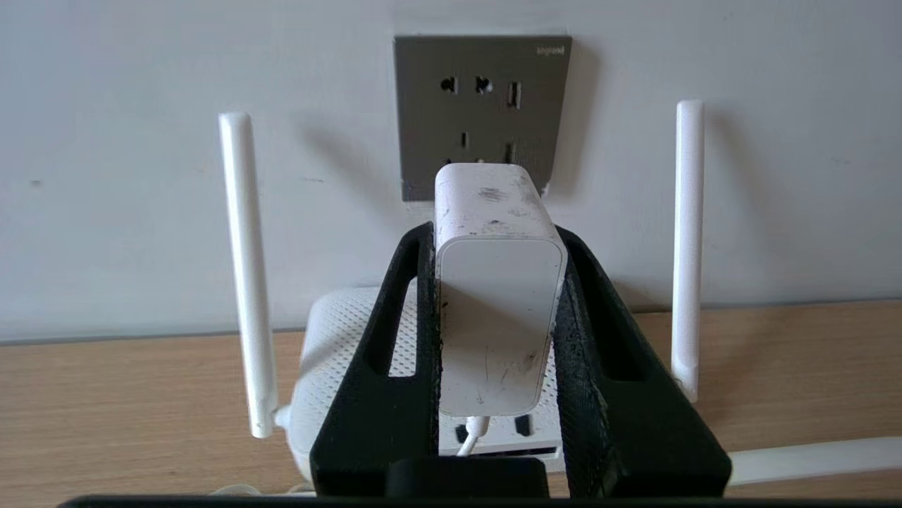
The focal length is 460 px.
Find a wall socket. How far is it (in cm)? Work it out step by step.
Pixel: (483, 116)
Opposite edges: (397, 119), (561, 115)
Apparent span = sqrt((561 - 397)**2 + (119 - 115)**2) = 164 px
True span ~ 8.7 cm
Distance from the camera = focal length * true span / apparent span = 460 * 8.7 / 164 = 24.4 cm
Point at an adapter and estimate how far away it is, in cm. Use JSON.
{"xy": [497, 282], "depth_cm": 10.5}
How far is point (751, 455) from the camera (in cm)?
25.8
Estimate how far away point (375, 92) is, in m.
0.237
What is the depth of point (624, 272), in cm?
32.6
